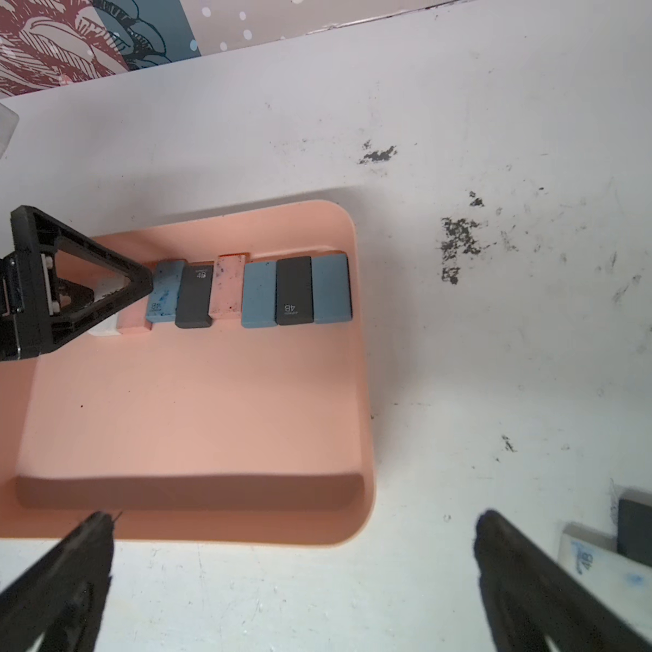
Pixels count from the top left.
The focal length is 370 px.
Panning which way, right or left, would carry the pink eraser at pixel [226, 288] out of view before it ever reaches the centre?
Right.
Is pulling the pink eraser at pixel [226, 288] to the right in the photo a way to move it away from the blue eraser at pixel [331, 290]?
No.
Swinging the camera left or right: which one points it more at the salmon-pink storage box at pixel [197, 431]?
Left.
